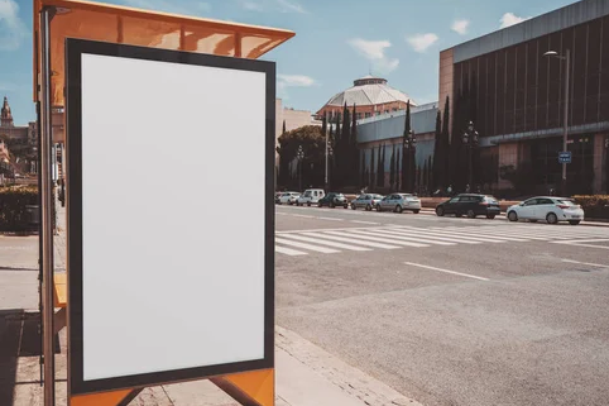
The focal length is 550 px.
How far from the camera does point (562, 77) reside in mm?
46982

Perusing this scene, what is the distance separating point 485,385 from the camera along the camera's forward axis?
16.0 ft

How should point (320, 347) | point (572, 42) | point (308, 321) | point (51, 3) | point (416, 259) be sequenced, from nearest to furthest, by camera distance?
1. point (51, 3)
2. point (320, 347)
3. point (308, 321)
4. point (416, 259)
5. point (572, 42)

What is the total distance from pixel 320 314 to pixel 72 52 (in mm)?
5233

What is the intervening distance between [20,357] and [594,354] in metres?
5.63

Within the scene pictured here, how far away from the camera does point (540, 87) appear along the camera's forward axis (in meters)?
49.6

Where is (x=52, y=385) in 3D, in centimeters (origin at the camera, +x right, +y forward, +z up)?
(-155, 333, -112)

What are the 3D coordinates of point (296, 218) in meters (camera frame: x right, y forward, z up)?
(-0.46, 30.51, -0.84)

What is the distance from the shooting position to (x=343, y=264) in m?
12.1

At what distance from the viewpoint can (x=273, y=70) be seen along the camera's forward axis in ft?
12.5

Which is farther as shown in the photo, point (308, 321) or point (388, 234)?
point (388, 234)

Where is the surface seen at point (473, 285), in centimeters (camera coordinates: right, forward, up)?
(291, 966, -142)

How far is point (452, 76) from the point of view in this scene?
201 ft

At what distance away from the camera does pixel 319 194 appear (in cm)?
5466

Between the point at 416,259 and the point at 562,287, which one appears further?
the point at 416,259

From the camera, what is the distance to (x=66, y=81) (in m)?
3.16

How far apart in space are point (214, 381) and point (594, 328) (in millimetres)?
5106

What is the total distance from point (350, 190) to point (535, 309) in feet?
233

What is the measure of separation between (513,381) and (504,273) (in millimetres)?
6296

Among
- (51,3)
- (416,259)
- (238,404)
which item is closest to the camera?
(51,3)

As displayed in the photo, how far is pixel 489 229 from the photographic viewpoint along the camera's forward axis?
2284cm

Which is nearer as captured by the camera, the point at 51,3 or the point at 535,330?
the point at 51,3

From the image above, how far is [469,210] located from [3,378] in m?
31.4
